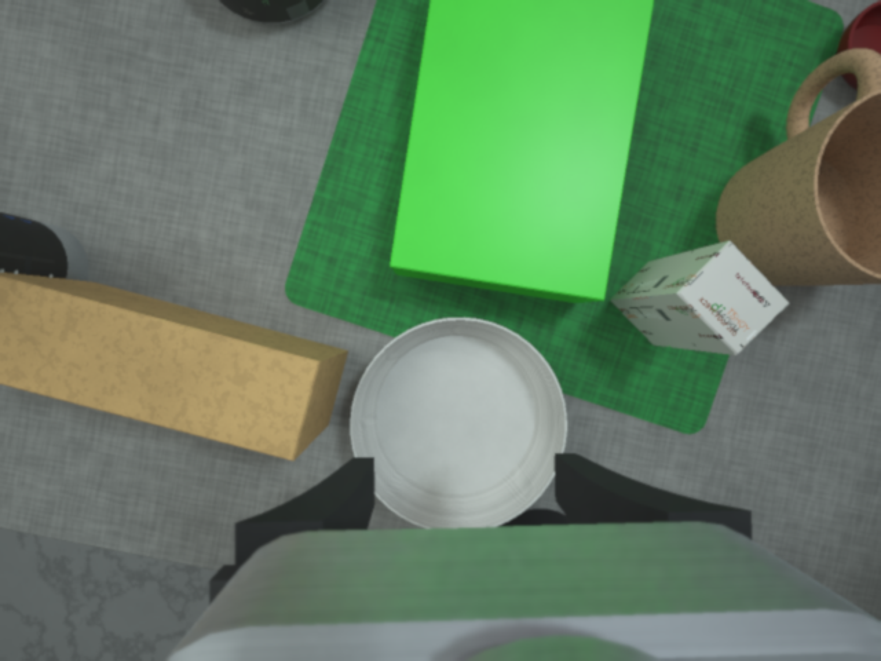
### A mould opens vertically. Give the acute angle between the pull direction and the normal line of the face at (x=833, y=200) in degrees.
0

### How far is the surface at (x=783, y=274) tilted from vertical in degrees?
4

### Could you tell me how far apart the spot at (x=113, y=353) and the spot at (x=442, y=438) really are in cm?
17.0

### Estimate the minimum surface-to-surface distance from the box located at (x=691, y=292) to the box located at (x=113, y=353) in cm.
16.1

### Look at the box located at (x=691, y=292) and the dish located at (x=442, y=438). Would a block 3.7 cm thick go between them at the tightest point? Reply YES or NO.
YES.

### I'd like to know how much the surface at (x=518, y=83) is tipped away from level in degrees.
0

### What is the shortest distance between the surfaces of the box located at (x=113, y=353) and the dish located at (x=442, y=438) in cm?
1.5

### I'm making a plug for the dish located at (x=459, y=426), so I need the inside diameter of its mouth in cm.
11.3

